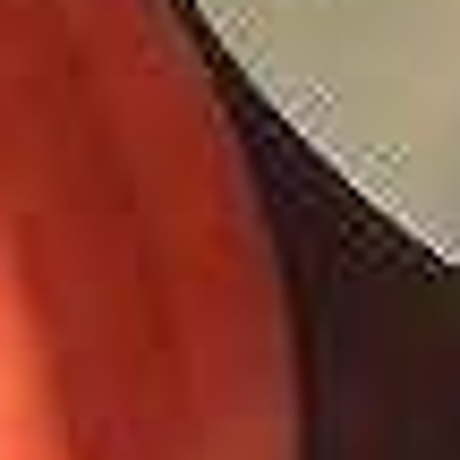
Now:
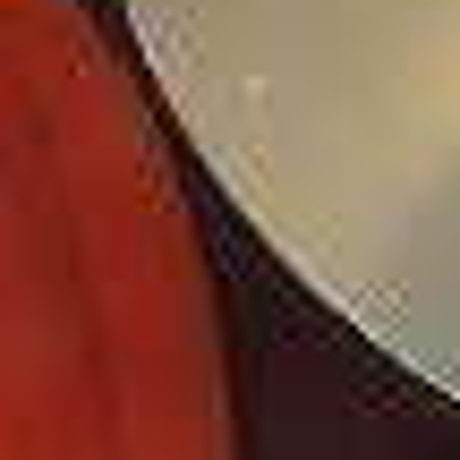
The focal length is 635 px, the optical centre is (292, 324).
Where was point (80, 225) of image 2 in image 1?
[127, 158]
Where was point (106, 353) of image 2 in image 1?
[160, 286]
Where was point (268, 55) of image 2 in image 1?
out of view
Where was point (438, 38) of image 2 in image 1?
out of view
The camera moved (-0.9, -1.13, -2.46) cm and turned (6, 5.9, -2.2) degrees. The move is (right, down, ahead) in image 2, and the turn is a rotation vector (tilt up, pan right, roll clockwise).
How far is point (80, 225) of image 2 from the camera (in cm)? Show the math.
Match in image 1: (127, 158)
Lens distortion: too large to triangulate
Depth by eye ≈ 82.0 cm
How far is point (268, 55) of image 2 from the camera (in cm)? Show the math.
Match in image 1: out of view, so can't triangulate
Depth by eye ≈ 34.2 cm
